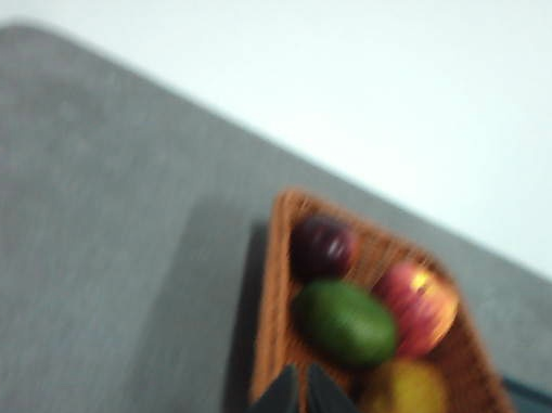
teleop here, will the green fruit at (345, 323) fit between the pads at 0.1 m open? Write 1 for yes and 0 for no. 1
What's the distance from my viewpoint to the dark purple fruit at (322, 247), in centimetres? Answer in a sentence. The dark purple fruit at (322, 247) sits 41.1 cm from the camera.
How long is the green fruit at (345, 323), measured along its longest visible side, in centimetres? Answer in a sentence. Tip to tip, the green fruit at (345, 323) measures about 8.3 cm.
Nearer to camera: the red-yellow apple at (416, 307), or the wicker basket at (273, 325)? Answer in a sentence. Out of the red-yellow apple at (416, 307) and the wicker basket at (273, 325), closest to the camera is the wicker basket.
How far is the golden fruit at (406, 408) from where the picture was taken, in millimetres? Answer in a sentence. Along the camera's viewing axis, the golden fruit at (406, 408) is 298 mm out.
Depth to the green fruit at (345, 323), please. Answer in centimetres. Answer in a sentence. The depth of the green fruit at (345, 323) is 34.7 cm.
